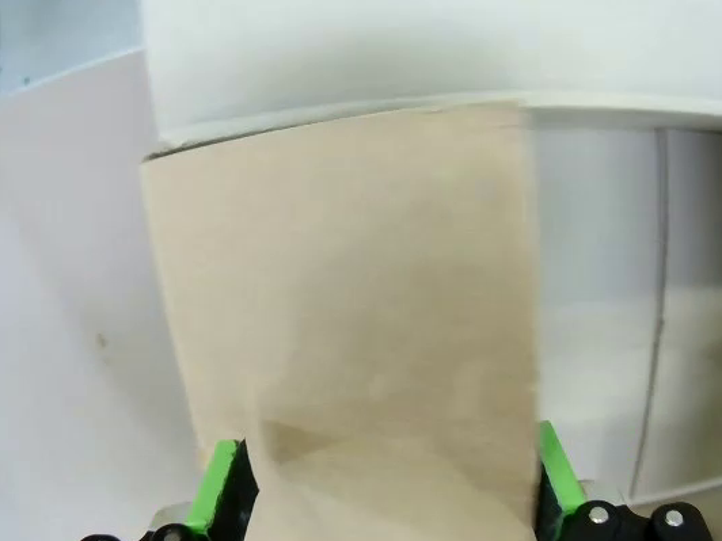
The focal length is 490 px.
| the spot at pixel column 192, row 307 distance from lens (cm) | 14.2 |
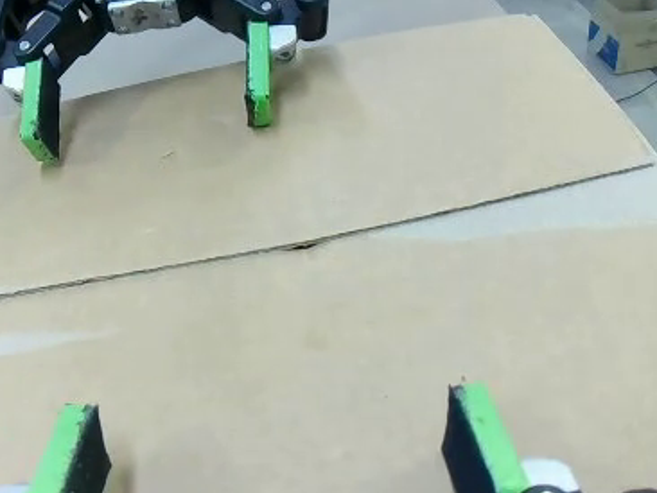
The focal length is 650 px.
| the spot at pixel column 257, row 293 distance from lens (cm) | 19.5 |
